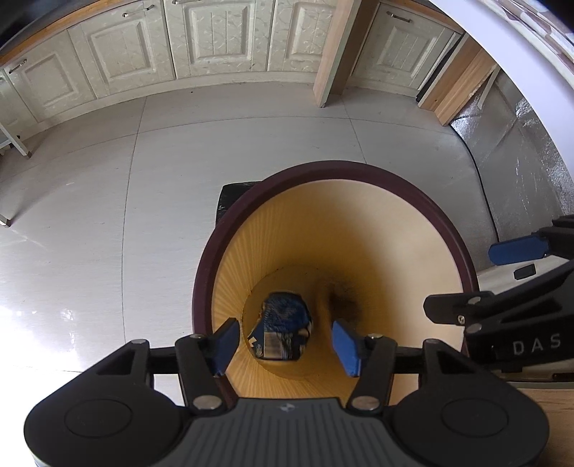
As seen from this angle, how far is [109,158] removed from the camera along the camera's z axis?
726 millimetres

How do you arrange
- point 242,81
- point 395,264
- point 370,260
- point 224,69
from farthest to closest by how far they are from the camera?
point 242,81, point 224,69, point 370,260, point 395,264

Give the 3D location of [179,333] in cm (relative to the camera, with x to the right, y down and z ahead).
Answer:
(-27.3, 18.1, 62.9)

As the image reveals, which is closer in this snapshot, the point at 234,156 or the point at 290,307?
the point at 290,307

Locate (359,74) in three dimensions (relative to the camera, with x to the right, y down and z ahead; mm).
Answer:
(300, -769, 870)

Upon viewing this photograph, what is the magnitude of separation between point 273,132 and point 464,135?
34.84 inches

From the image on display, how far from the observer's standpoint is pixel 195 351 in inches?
3.49

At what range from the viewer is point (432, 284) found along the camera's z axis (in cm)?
25.3

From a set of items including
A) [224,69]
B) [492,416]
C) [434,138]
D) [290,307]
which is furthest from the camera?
[434,138]

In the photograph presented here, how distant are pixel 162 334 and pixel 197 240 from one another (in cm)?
26.8

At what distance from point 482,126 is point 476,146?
104 mm

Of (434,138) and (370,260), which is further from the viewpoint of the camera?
(434,138)

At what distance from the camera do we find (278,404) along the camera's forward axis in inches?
2.37

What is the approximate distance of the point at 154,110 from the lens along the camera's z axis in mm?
796

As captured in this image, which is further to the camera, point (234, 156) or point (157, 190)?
point (234, 156)

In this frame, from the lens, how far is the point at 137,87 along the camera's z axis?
0.749m

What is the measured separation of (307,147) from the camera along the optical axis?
825 millimetres

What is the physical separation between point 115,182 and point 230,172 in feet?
1.271

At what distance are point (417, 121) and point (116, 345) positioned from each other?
1381 millimetres

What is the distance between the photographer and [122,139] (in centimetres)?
75.0

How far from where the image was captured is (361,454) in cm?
4.3

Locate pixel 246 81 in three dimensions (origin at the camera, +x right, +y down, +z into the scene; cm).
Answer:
(-15.5, -70.7, 86.3)

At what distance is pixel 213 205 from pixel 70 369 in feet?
2.184
